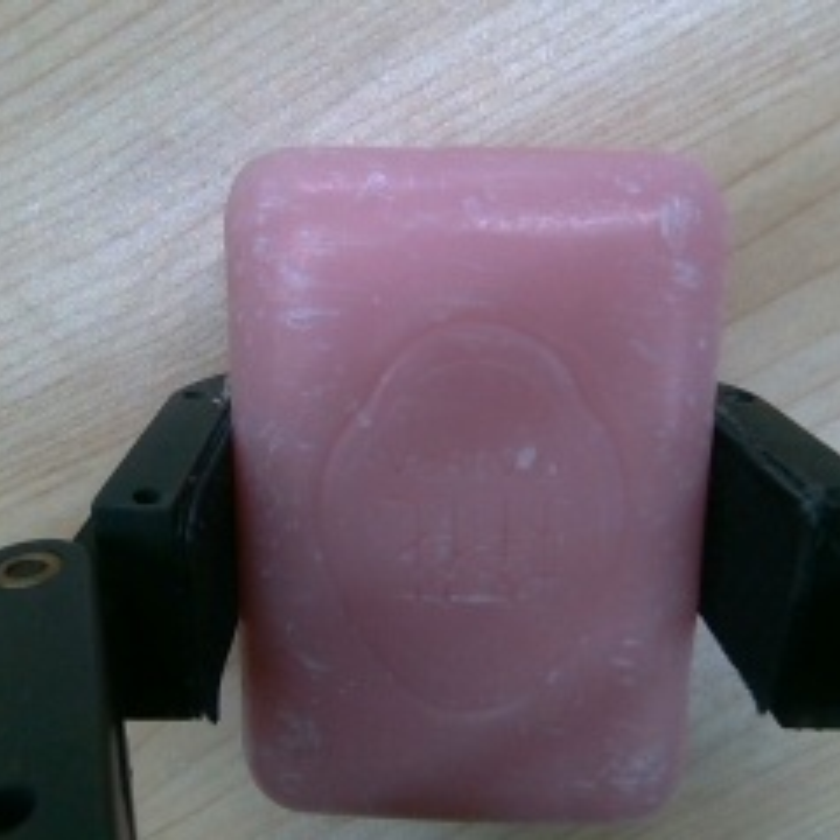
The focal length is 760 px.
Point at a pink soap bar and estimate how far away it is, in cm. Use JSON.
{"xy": [477, 288], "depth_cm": 7.2}
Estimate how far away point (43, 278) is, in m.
0.11
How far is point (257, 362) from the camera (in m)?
0.08
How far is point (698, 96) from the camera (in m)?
0.10
